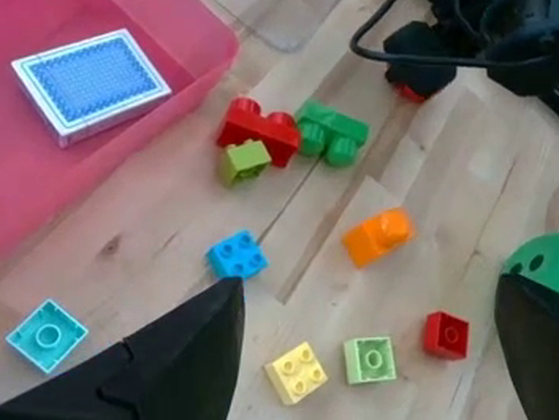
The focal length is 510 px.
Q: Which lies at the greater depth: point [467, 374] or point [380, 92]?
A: point [380, 92]
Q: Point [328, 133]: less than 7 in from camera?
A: No
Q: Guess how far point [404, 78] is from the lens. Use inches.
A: 17.4
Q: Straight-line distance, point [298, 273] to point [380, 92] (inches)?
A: 8.9
